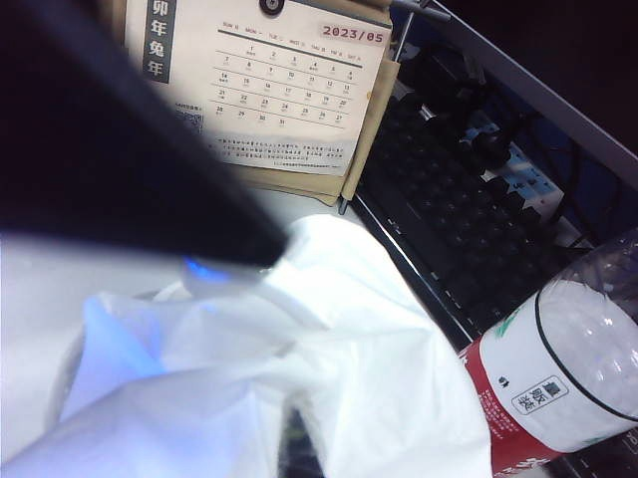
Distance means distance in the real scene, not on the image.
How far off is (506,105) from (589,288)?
319 millimetres

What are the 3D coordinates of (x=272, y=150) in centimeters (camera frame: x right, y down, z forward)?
(-3.7, -6.2, 32.6)

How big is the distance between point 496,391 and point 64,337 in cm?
21.2

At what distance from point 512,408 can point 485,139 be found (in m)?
0.30

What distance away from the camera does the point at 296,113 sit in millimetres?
315

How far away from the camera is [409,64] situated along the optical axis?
0.47 meters

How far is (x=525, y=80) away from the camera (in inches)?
11.98

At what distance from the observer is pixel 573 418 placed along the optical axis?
174 millimetres

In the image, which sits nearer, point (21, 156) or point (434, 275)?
point (21, 156)

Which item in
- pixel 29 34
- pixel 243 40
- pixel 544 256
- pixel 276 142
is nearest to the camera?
pixel 29 34

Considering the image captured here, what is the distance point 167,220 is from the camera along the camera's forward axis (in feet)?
0.25

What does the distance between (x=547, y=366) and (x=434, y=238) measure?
16.9 cm

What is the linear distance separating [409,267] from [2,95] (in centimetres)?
29.5

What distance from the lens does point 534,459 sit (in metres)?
0.20

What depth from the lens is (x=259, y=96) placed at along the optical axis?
0.30 meters

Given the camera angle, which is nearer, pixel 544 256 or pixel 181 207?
pixel 181 207

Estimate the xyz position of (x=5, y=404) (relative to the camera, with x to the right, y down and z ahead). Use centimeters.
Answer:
(-14.6, 7.7, 20.7)

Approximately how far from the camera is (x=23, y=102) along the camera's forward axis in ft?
0.22

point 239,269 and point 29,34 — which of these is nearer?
point 29,34

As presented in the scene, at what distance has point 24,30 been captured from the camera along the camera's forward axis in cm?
6.0

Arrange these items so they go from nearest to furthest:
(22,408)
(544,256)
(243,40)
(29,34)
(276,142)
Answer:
1. (29,34)
2. (22,408)
3. (243,40)
4. (276,142)
5. (544,256)

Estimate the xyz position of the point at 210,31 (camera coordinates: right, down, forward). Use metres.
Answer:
(-0.070, -0.127, 0.280)

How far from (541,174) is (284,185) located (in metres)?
0.28
